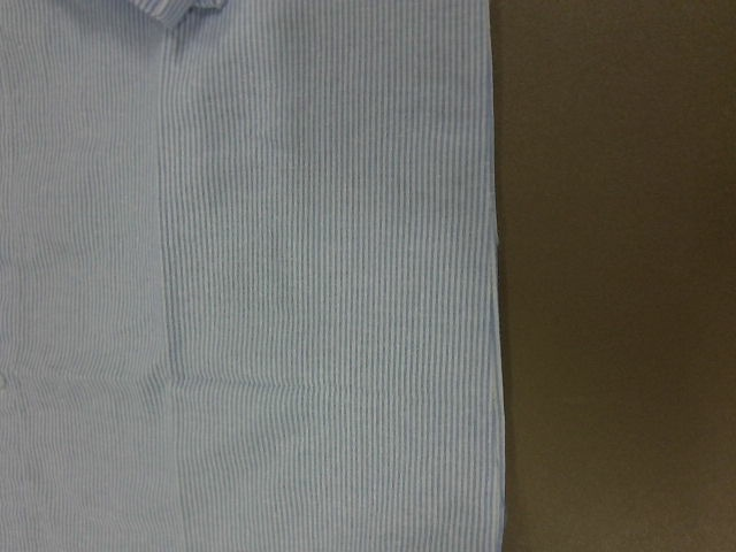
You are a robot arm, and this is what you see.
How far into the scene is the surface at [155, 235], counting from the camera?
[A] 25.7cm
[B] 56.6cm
A
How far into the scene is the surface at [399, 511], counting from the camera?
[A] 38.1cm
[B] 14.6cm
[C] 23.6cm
C
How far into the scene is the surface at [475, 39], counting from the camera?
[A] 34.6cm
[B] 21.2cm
B
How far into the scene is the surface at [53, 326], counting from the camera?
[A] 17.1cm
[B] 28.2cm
B
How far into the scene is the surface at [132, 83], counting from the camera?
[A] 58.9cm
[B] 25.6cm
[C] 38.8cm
B
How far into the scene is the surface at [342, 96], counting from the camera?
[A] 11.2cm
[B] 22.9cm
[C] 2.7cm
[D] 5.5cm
B
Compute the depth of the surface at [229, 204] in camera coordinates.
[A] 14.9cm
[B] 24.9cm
B
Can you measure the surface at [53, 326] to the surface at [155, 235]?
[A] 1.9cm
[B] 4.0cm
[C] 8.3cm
C
